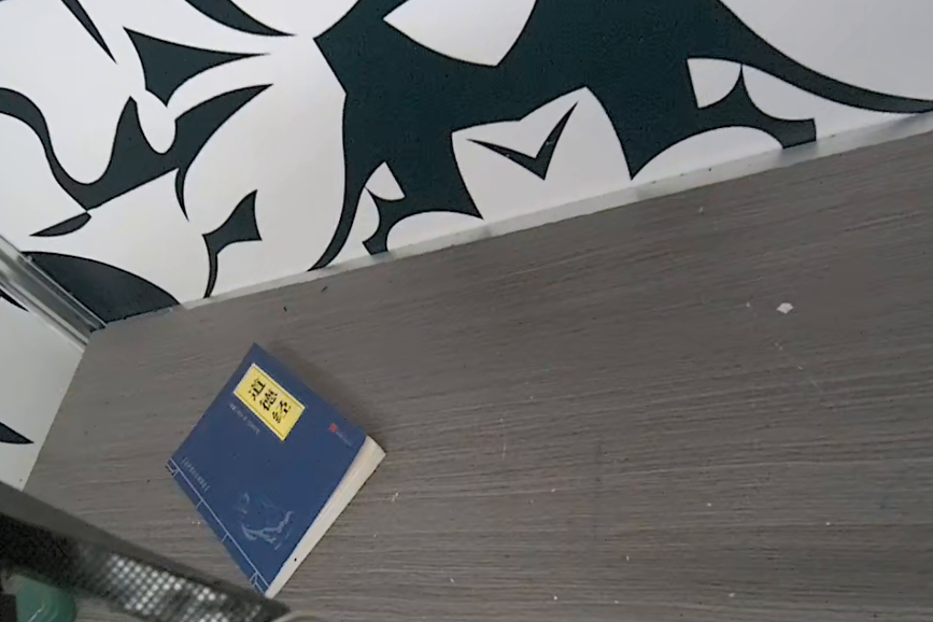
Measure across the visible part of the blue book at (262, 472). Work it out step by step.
Actual size ≈ 12.7 cm
Edges: (215, 533), (322, 397)
Size in the image = sqrt((322 - 215)^2 + (533 - 397)^2) = 173 px
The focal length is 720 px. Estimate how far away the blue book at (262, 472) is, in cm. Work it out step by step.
Distance from the camera = focal length * actual size / size in the image = 720 * 12.7 / 173 = 52.9 cm
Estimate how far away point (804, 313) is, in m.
0.41
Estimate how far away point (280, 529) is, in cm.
52.1
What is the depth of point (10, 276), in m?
0.82
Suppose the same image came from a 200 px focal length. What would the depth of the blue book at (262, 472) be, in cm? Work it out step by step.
Distance from the camera = focal length * actual size / size in the image = 200 * 12.7 / 173 = 14.7 cm
